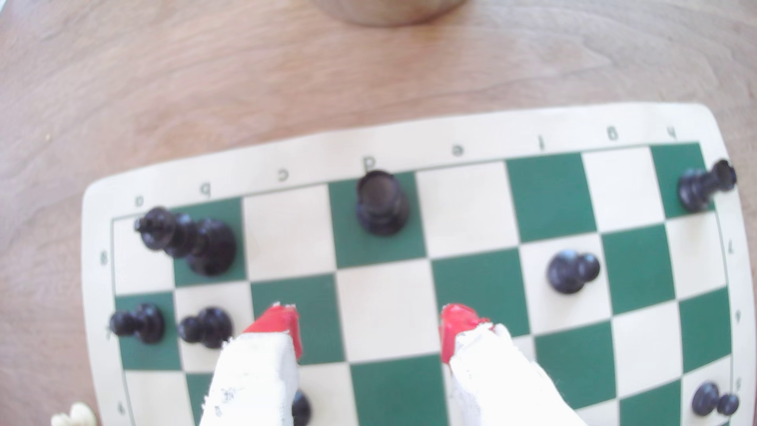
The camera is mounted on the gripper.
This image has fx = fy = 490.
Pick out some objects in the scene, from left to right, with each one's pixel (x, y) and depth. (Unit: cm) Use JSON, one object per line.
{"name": "black chess pawn", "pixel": [146, 323], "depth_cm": 18.4}
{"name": "black chess pawn", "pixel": [208, 245], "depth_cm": 18.6}
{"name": "black chess pawn", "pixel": [212, 327], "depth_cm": 18.3}
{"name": "black chess pawn", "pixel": [382, 207], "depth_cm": 17.1}
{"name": "green white chessboard", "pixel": [568, 229], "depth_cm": 19.8}
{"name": "black chess pawn", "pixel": [568, 271], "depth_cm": 18.3}
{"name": "black chess pawn", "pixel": [696, 188], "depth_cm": 18.6}
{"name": "black chess pawn", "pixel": [707, 398], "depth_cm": 16.9}

